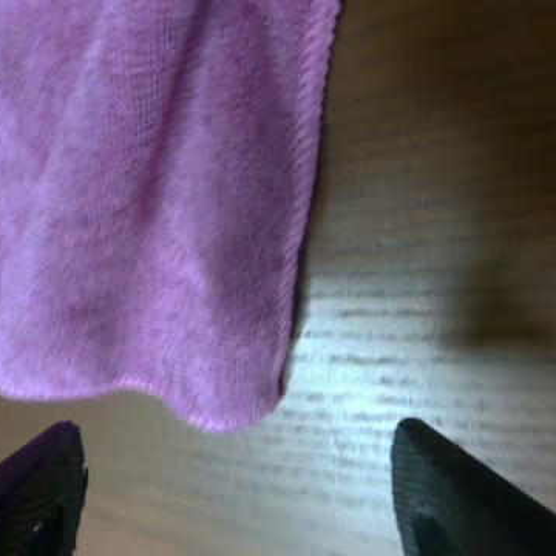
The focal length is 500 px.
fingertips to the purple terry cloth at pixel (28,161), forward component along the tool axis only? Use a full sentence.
For the fingertips to be even with the purple terry cloth at pixel (28,161), the arm must advance 73 mm.
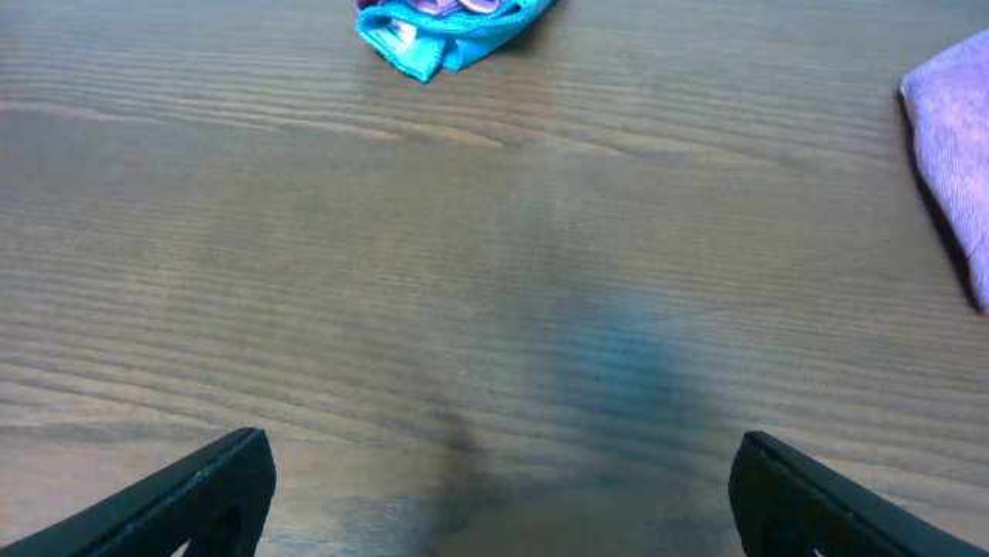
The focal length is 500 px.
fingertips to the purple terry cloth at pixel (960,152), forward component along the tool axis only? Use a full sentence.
For the fingertips to be even with the purple terry cloth at pixel (960,152), the arm must advance 197 mm.
